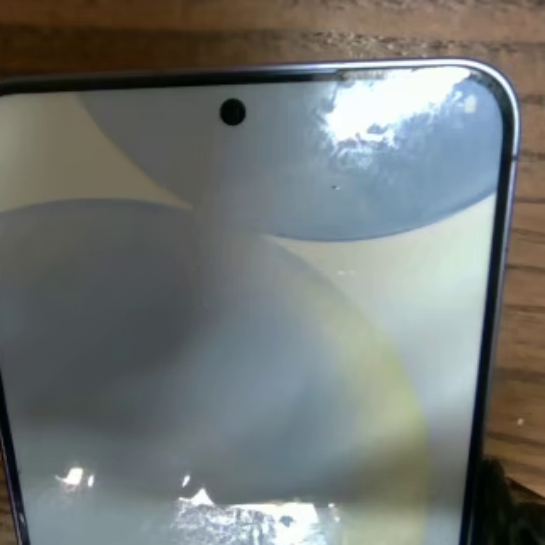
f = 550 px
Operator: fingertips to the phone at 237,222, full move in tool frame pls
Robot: right 0.003 m, up 0.048 m, forward 0.006 m
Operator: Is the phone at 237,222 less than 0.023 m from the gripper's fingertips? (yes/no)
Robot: no
